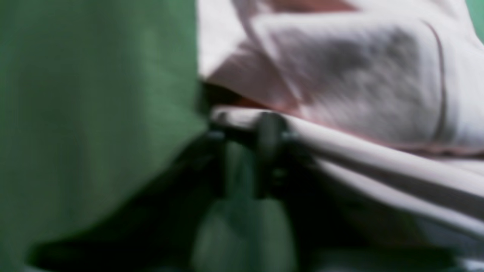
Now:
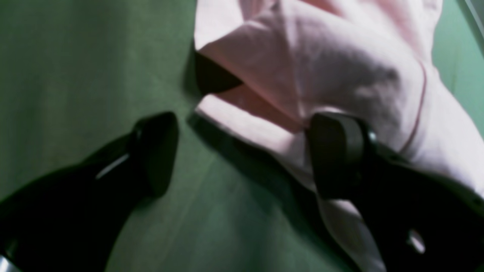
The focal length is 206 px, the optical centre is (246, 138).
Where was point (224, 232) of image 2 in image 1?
[254, 244]
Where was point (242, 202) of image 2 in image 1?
[268, 212]
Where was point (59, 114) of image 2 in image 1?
[100, 157]
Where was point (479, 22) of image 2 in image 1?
out of view
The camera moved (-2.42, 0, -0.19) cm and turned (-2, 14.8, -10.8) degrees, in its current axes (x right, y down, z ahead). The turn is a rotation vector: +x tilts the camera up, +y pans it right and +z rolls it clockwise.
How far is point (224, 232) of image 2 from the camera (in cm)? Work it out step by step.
Same point in image 1: (254, 244)
Lens distortion: small
Without the rotation = (254, 244) rotated by (2, -14.8, 10.8) degrees = (181, 233)
Shift in x = 181 − 224 = -43 px
Pixels from centre = 181 − 246 = -65 px
Depth = (focal length × move right − pixels from centre × move ahead) / shift = (206 × (-2.42) − (-65) × (-0.19)) / (-43) = (-498.52 − 12.35) / (-43) = -510.87 / (-43) = 11.9 cm
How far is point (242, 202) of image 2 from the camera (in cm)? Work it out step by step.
Same point in image 1: (268, 212)
Lens distortion: small
Without the rotation = (268, 212) rotated by (2, -14.8, 10.8) degrees = (201, 203)
Shift in x = 201 − 242 = -41 px
Pixels from centre = 201 − 246 = -45 px
Depth = (focal length × move right − pixels from centre × move ahead) / shift = (206 × (-2.42) − (-45) × (-0.19)) / (-41) = (-498.52 − 8.55) / (-41) = -507.07 / (-41) = 12.4 cm
